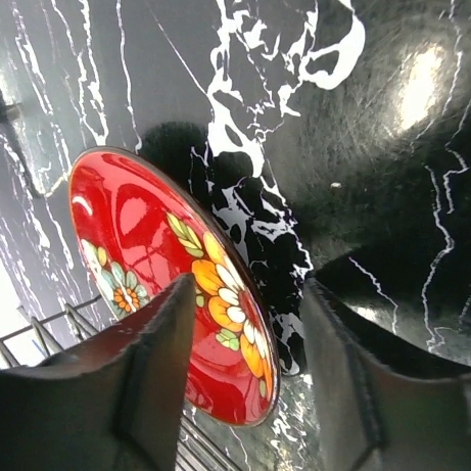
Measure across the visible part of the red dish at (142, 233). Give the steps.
Physical size: about 14.6 cm
Edge pixels: (73, 166), (276, 397)
Size in the image = sqrt((276 - 73)^2 + (397 - 166)^2) = 308 px
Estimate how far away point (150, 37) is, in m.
0.150
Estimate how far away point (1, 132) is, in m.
0.327
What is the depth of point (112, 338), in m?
0.086
